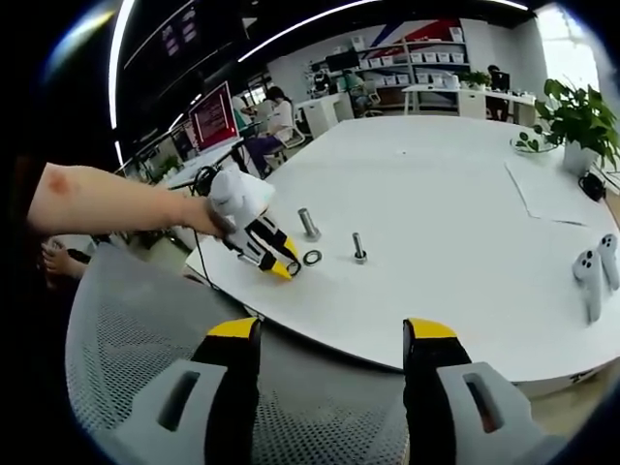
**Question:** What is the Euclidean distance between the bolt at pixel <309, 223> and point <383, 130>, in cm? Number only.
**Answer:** 70.4

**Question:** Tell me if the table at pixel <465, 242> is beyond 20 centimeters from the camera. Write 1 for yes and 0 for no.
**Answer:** 1

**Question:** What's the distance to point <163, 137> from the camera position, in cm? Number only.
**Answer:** 381.0

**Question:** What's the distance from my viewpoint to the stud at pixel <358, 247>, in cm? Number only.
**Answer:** 32.4

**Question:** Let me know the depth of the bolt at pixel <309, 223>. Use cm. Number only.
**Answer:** 39.2

